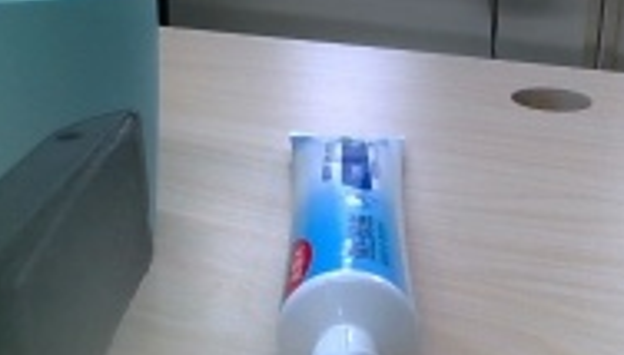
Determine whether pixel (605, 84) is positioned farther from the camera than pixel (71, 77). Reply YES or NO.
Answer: YES.
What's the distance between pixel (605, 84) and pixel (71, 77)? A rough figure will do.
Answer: 36 cm.
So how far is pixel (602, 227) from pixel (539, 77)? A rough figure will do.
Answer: 22 cm.
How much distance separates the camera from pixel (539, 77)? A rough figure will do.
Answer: 48 cm.
